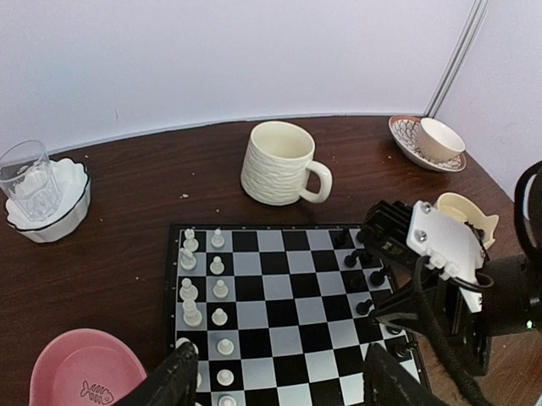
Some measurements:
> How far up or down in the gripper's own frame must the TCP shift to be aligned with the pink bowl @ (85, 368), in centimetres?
14.6 down
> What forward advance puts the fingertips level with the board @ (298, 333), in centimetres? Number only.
13.9
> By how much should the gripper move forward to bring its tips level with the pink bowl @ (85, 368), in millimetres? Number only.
63
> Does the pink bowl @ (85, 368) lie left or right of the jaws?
left
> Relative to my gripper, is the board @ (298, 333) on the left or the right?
right
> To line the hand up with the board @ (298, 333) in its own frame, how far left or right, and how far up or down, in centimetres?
1.8 right, 14.5 down
